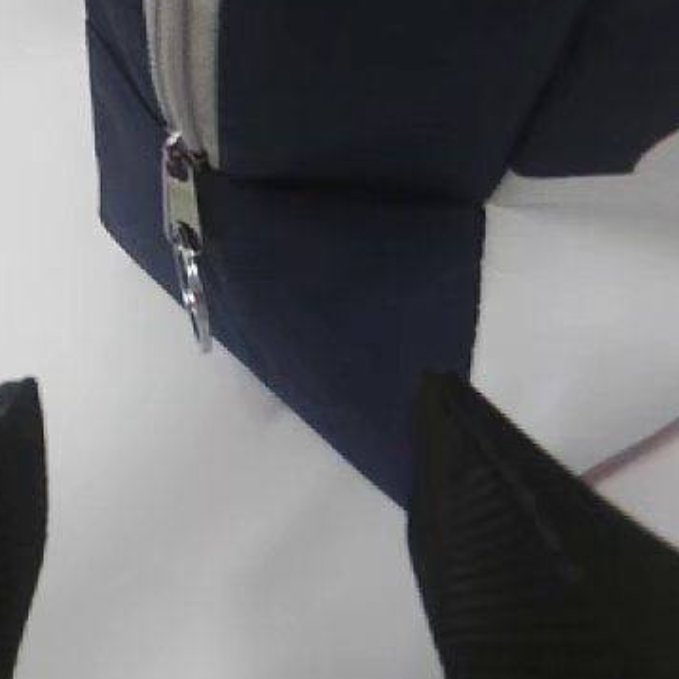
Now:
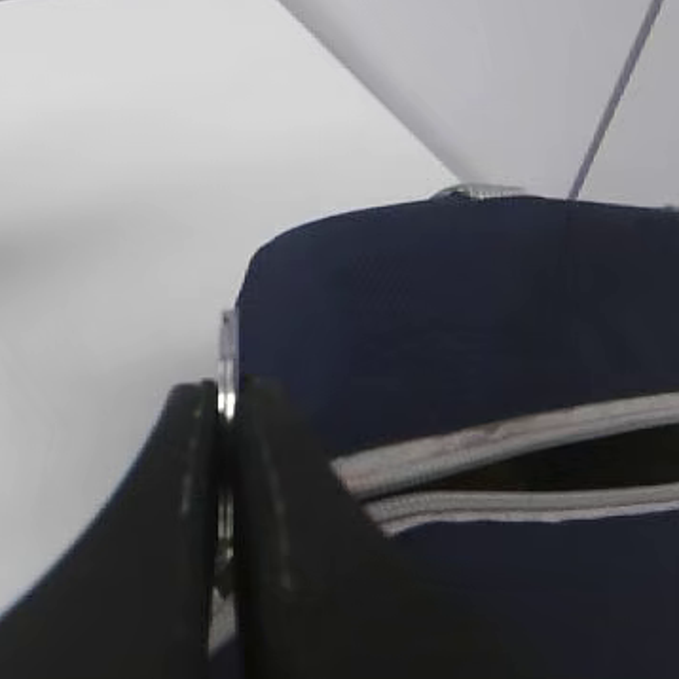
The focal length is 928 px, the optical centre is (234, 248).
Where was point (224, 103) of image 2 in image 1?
out of view
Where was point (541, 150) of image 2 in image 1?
out of view
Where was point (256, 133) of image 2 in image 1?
out of view
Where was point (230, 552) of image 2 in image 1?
on the gripper
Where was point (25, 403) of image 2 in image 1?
out of view
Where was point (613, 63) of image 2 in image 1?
out of view
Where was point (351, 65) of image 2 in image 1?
out of view
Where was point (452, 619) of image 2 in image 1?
on the gripper
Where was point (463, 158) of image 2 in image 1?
out of view
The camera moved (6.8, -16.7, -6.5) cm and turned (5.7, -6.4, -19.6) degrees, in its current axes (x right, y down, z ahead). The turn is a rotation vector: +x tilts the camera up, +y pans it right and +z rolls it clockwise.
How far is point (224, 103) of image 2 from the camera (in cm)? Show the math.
Same point in image 1: out of view, so can't triangulate
Depth by eye ≈ 68.3 cm
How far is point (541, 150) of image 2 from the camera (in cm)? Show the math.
Same point in image 1: out of view, so can't triangulate
Depth by eye ≈ 57.0 cm
